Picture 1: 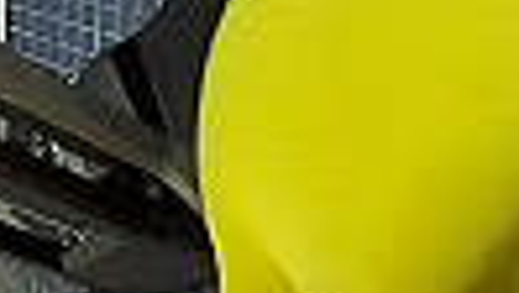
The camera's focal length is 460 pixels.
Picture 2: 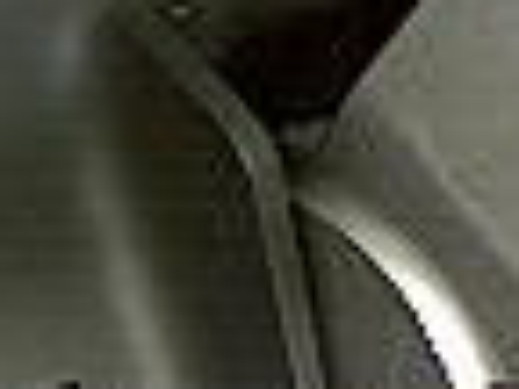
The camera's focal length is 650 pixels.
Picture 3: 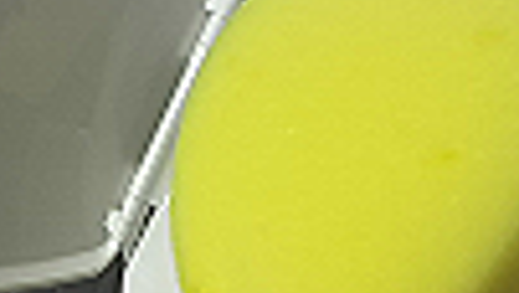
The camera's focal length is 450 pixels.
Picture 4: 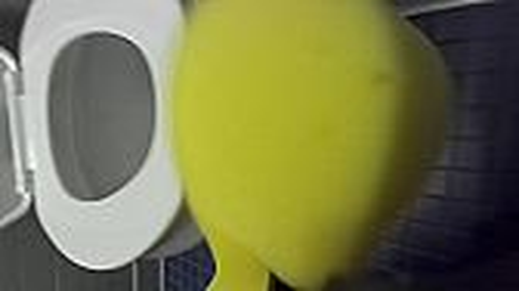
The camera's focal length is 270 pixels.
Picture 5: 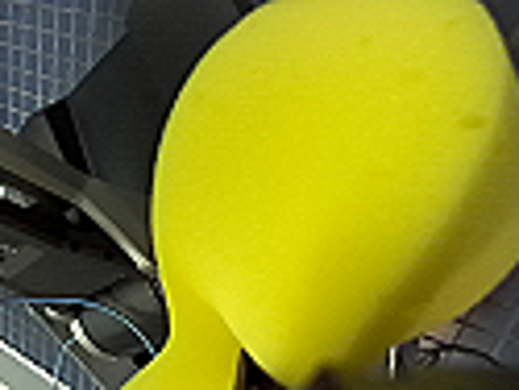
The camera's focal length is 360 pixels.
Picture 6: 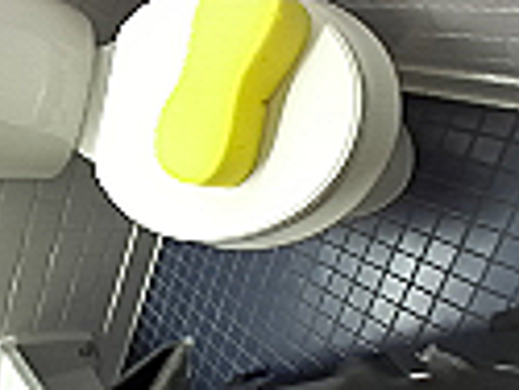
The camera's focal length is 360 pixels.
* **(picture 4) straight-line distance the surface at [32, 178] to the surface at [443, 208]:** 71.1 centimetres
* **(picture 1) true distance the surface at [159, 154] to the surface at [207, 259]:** 7.7 centimetres
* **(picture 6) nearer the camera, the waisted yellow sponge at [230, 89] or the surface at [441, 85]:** the waisted yellow sponge at [230, 89]
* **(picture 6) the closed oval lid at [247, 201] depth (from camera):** 42.4 centimetres
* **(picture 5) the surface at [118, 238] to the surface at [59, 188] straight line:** 6.3 centimetres
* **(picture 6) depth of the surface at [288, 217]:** 39.6 centimetres
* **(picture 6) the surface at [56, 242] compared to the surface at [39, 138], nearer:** the surface at [39, 138]
